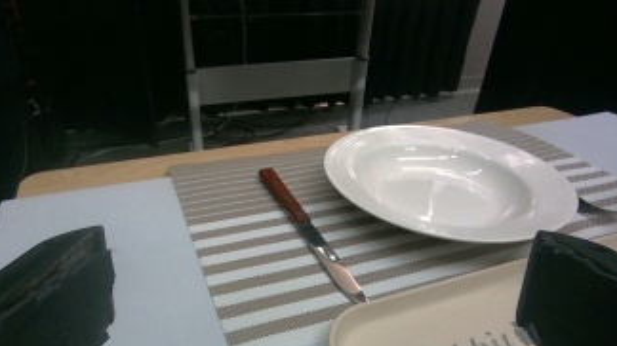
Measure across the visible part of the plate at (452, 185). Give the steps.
Actual size ~ 20.6 cm
Opposite edges: (325, 153), (571, 214)
Size in the image = sqrt((571 - 325)**2 + (214 - 153)**2) = 253 px
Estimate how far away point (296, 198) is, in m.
0.392
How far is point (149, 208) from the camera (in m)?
0.379
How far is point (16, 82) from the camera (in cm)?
115.5
